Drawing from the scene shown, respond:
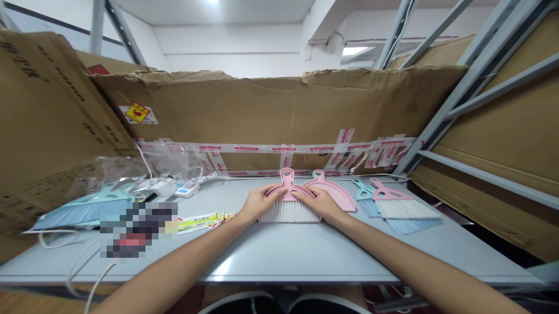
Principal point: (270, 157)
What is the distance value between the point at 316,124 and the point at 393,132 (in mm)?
273

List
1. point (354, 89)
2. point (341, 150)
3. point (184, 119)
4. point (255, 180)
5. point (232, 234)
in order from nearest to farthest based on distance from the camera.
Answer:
point (232, 234), point (354, 89), point (184, 119), point (341, 150), point (255, 180)

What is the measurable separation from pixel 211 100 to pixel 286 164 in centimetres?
37.5

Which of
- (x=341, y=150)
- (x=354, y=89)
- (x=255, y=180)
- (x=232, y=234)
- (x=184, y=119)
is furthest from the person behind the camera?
(x=255, y=180)

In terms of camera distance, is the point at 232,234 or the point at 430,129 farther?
the point at 430,129

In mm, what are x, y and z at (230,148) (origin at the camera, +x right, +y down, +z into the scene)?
(-142, -44, 490)

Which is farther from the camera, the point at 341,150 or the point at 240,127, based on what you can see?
the point at 341,150

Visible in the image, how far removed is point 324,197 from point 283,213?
0.421ft

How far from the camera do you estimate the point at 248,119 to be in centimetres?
42.3

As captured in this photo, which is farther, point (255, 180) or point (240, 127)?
point (255, 180)

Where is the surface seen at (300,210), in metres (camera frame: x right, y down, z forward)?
(0.083, 0.195, 0.388)

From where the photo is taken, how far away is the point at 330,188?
48.9 cm

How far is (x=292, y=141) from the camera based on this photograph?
47.6 cm

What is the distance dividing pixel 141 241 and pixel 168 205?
0.123 metres

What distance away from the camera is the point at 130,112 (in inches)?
17.20

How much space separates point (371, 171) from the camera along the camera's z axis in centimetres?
60.7

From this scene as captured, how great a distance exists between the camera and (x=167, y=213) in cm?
43.0

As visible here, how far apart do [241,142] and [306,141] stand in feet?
0.731

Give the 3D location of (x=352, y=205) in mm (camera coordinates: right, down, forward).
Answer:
(251, 194, 426)

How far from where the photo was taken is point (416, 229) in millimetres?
363

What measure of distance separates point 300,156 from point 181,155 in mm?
452

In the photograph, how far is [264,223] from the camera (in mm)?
385

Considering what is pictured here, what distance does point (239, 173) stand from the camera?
0.615 m
